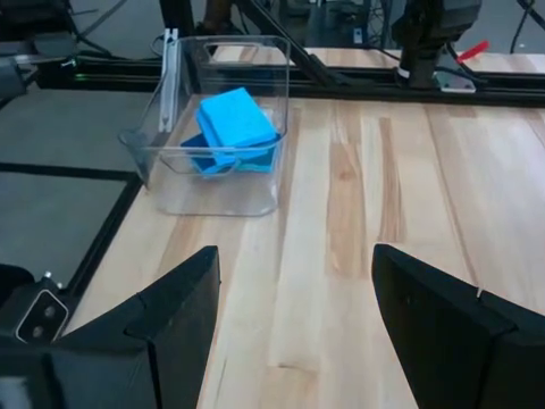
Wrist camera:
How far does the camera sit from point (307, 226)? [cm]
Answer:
It's 41.1 centimeters away.
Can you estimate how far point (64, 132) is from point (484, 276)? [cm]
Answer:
approx 220.5 centimeters
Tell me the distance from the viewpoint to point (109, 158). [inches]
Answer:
Depth: 72.7 inches.
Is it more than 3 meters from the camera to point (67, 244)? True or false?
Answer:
false
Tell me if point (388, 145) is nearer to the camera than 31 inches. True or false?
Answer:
true
